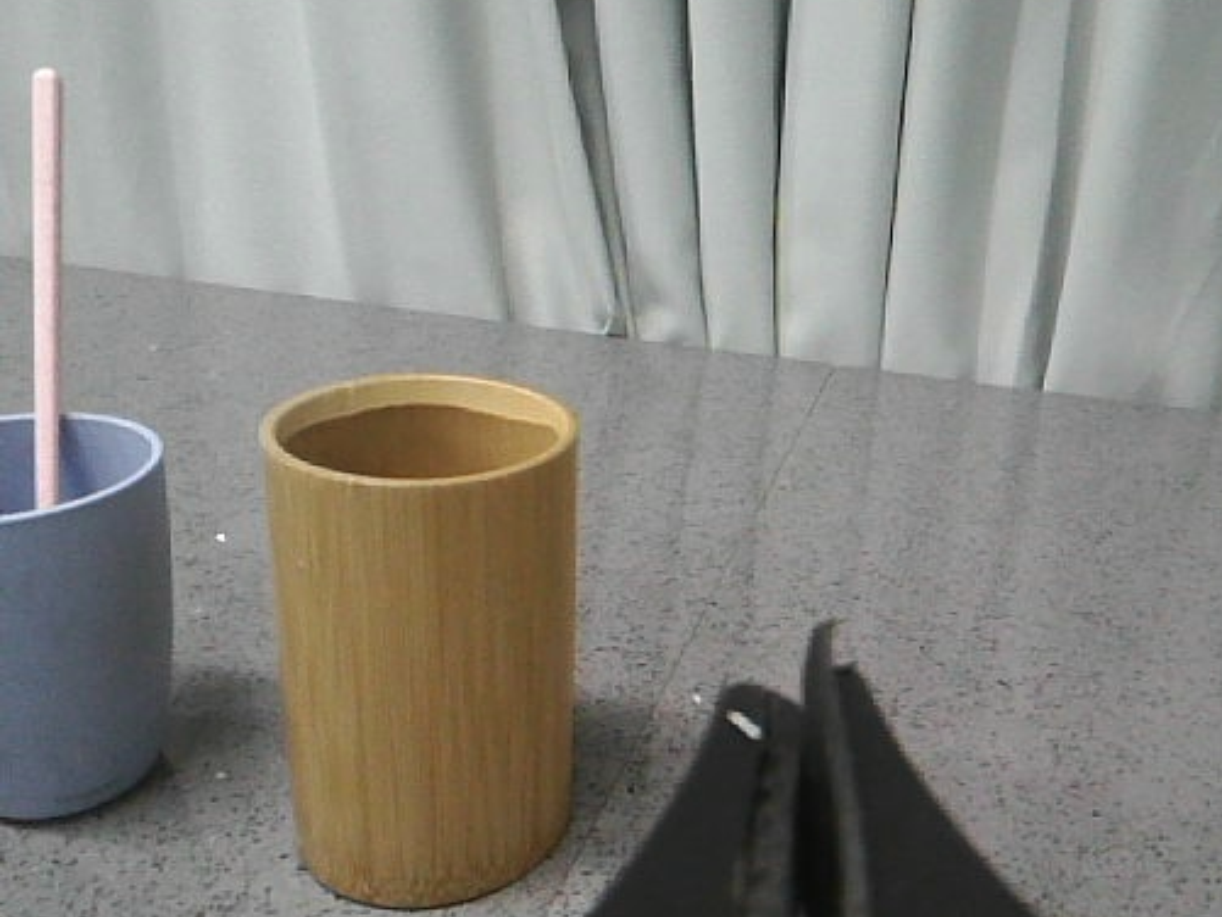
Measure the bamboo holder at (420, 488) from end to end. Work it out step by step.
Real span ~ 15.0 cm
Edge pixels: (419, 376), (419, 906)
Span in pixels = 906 - 376 = 530 px
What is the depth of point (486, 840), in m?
0.335
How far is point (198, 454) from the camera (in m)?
0.609
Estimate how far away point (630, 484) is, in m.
0.611
